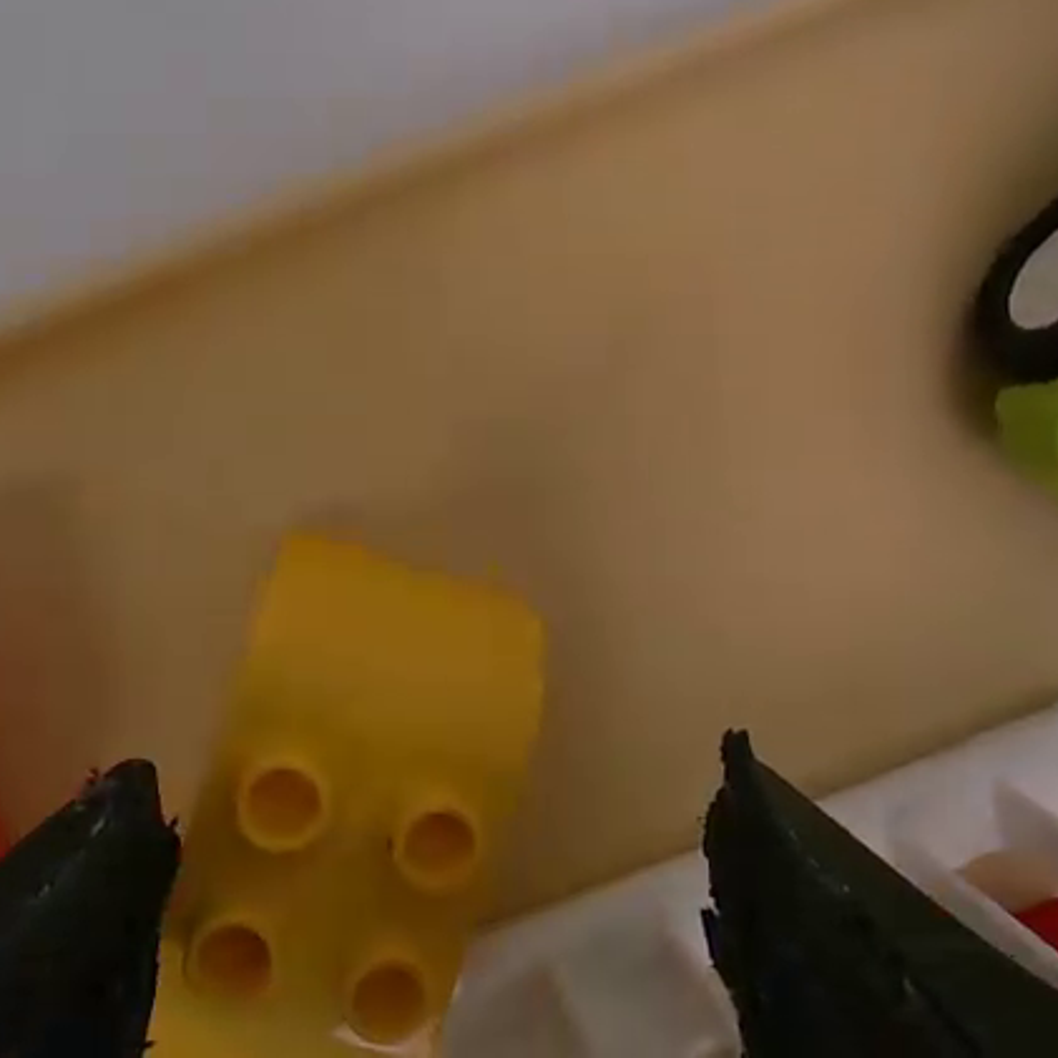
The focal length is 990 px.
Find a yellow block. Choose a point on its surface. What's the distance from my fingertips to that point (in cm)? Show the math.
Where the fingertips would meet: pixel (433, 820), depth ≈ 9.5 cm
Yellow block: pixel (358, 709), depth ≈ 9.9 cm
Ahead = object depth - fingertip depth = 9.9 - 9.5 = 0.4 cm
Right of the fingertips ≈ -0.8 cm
Down from the fingertips ≈ -1.0 cm
Total distance = √(ahead² + right² + down²) = √(0.4² + (-0.8)² + (-1.0)²) = 1.3 cm
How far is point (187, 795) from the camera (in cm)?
12.1
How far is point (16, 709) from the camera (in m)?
0.12
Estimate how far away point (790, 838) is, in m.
0.08
